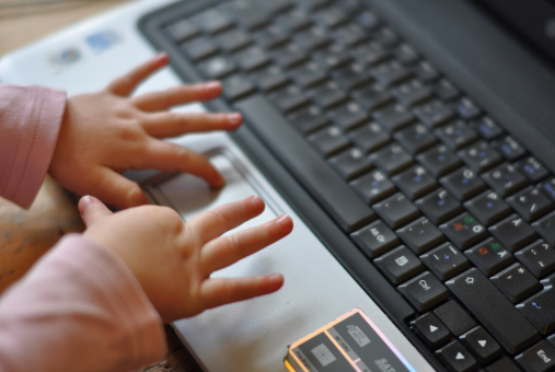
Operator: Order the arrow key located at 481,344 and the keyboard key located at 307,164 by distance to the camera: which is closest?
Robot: The arrow key
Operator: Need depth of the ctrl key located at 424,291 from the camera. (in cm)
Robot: 28.3 cm
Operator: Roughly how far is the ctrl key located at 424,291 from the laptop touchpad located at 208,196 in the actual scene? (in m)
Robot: 0.099 m
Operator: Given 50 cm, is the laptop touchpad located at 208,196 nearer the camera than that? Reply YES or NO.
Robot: YES
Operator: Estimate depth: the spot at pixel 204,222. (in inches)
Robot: 11.3 in
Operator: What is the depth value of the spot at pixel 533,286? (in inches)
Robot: 11.1 in
